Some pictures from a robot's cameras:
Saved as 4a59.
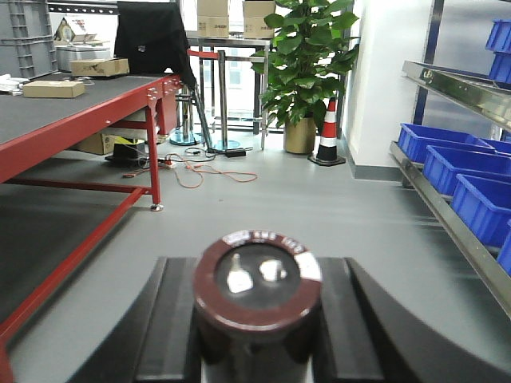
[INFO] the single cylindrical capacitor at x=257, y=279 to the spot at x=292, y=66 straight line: 3.20 m
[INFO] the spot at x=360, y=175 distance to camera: 3.03 m
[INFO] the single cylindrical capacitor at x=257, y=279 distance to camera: 0.09 m
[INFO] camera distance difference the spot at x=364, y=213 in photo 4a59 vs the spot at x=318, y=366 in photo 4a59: 2.35 m
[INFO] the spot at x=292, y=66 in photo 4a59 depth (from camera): 3.14 m
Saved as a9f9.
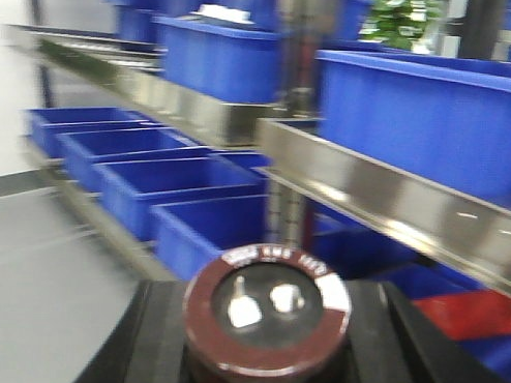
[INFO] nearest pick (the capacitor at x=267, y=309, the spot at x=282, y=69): the capacitor at x=267, y=309
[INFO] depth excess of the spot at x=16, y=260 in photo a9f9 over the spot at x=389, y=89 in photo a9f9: 1.56 m
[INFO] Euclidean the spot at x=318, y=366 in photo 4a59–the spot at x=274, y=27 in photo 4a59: 3.00 m
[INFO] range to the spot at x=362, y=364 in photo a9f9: 0.10 m
